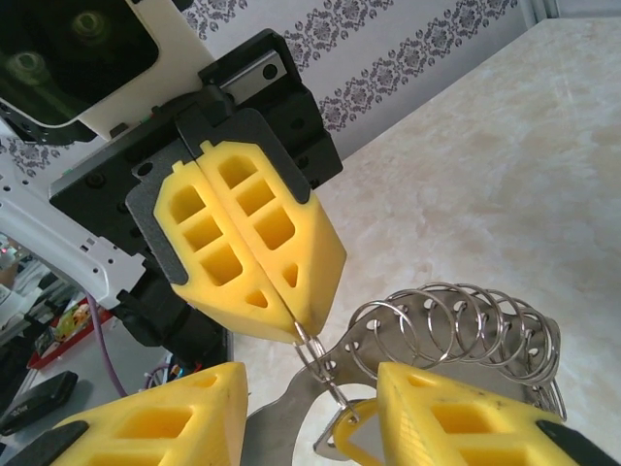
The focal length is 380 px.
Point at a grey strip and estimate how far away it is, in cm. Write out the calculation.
Position in the image: (417, 53)
Edges: (405, 40), (425, 69)
Size in pixels = √((425 − 405)² + (69 − 40)²) = 35 px
Actual size ≈ 6.6 cm
Distance from the camera = focal length × actual size ÷ size in pixels = 380 × 6.6 ÷ 35 = 71.7 cm
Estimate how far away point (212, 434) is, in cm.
6.6
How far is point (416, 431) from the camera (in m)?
0.06
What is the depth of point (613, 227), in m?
0.33
